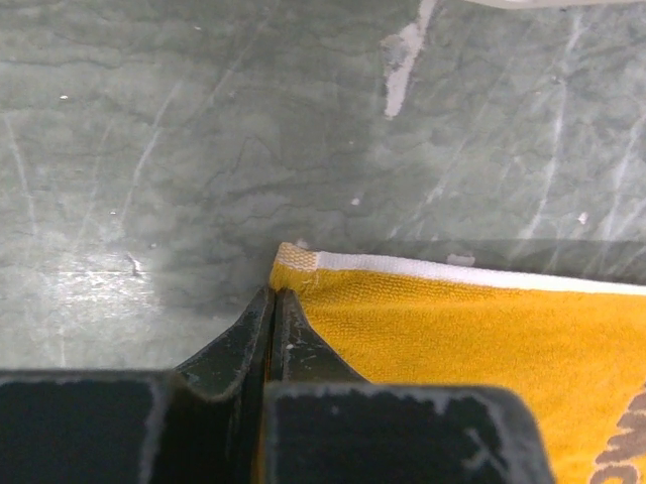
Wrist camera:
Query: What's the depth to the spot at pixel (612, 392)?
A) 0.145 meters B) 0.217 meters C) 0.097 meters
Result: B
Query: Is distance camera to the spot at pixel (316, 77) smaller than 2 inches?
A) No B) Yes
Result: A
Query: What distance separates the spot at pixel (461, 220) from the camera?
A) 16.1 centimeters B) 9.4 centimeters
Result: A
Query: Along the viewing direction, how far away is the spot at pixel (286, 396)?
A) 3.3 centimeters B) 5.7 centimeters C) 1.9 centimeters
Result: A
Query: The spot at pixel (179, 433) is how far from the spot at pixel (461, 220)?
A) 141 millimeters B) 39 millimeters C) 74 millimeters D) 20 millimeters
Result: A
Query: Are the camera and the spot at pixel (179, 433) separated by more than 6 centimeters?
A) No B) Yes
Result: A
